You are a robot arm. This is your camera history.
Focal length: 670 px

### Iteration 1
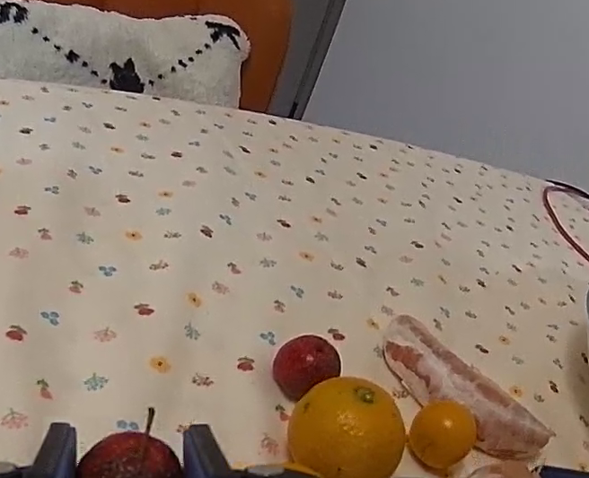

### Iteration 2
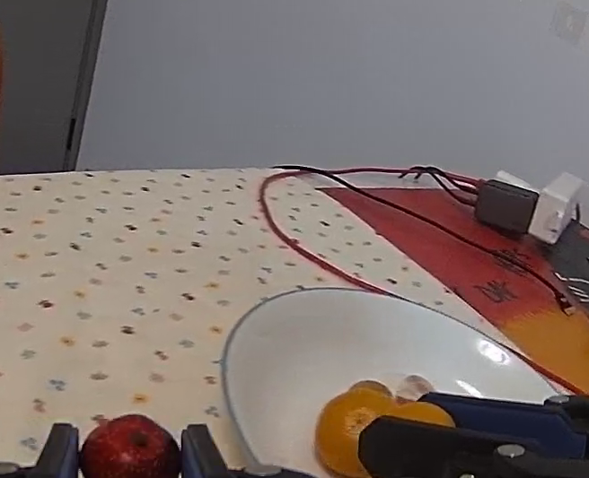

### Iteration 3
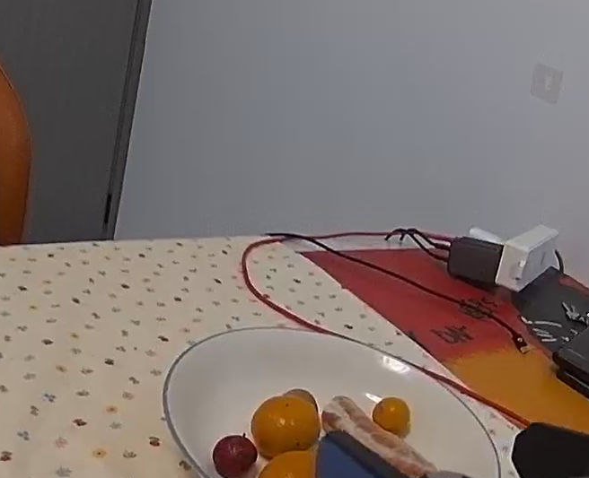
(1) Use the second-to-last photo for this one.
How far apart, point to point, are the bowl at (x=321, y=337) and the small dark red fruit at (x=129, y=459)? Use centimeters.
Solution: 23.6 cm
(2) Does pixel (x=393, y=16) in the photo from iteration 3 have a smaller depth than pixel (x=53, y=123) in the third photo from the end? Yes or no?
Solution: No
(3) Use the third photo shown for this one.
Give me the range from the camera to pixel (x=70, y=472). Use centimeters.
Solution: 33.2 cm
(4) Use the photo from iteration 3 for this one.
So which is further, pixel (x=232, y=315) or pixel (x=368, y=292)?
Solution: Pixel (x=368, y=292)
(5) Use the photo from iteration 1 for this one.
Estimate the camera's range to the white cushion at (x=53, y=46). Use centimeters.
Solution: 66.9 cm
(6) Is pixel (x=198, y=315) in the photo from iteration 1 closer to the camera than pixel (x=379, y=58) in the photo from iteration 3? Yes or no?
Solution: Yes
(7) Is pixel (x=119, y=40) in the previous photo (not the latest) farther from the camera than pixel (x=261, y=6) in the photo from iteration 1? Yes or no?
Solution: Yes
